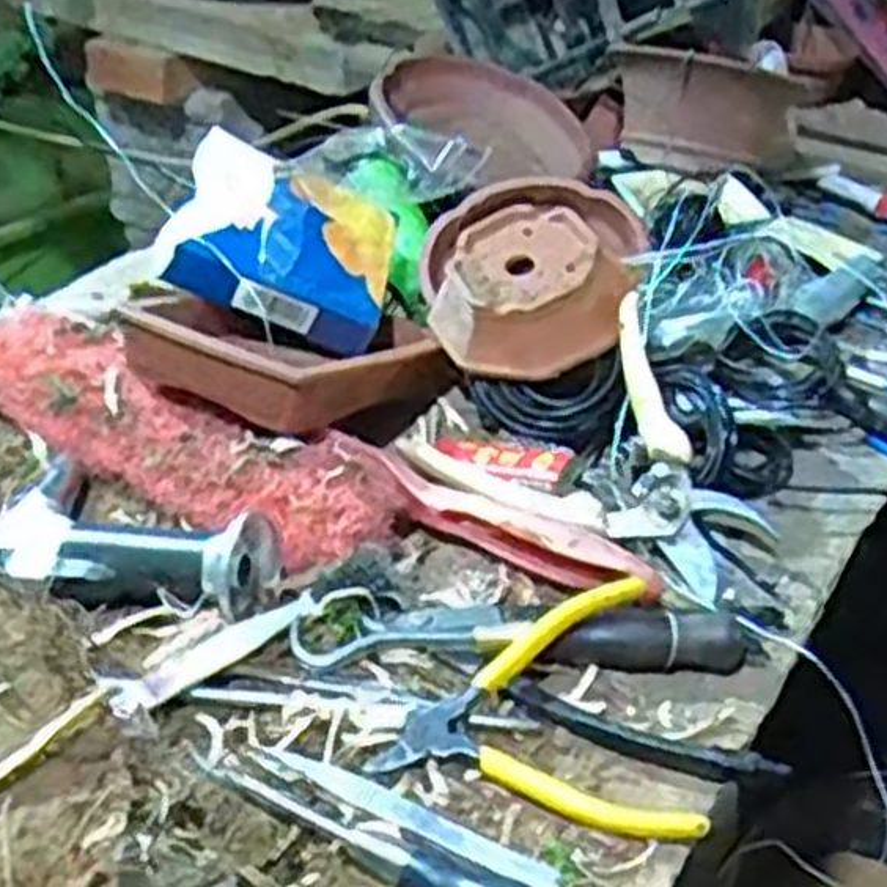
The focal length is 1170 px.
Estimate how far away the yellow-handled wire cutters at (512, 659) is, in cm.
44.2
